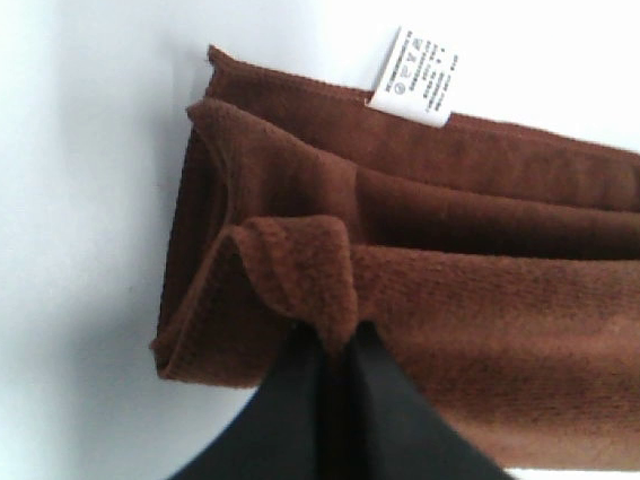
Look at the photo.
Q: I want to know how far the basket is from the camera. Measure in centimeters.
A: can't see any basket
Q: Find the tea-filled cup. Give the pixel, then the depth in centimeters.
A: tea-filled cup not found
Q: Do you see a white tag anywhere?
A: yes
